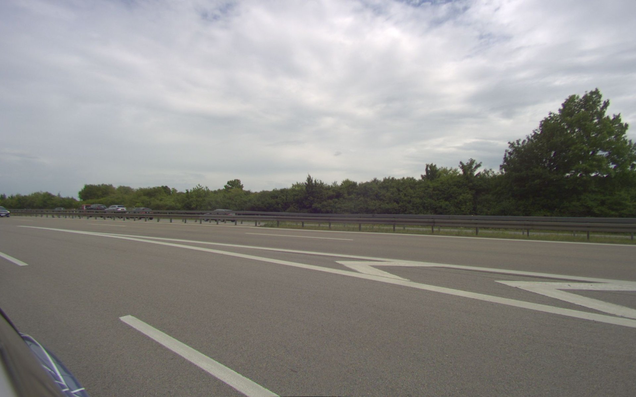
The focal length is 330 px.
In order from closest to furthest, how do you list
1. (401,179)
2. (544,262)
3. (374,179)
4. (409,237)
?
(544,262)
(409,237)
(401,179)
(374,179)

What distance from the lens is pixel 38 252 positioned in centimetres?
1067

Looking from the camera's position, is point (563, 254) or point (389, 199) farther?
point (389, 199)

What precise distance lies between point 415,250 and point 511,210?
25.6m

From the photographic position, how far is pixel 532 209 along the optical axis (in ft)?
99.8

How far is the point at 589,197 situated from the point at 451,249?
26.3 metres

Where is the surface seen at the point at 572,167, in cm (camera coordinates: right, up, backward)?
(2251, 248, -2868)

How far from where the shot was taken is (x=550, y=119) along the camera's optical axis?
1292 inches

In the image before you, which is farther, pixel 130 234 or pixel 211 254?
pixel 130 234

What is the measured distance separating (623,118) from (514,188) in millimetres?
11309

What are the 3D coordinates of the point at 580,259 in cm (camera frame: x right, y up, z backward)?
(673, -152, -832)

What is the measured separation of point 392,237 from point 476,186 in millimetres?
23941

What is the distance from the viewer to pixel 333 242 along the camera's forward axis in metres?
12.7

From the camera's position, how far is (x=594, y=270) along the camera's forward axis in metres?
7.03

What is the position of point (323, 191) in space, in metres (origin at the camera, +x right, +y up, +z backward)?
(1.46, 0.82, -44.82)

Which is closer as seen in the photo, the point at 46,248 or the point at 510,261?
the point at 510,261

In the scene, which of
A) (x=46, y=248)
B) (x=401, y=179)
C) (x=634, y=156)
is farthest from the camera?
(x=401, y=179)

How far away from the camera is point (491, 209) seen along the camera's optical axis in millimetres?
32378

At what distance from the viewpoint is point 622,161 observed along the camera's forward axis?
93.9 ft

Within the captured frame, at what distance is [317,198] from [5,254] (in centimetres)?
3471

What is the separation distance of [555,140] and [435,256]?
90.0 ft

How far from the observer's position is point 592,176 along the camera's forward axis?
27.9 metres

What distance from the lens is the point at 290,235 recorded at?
1639 centimetres
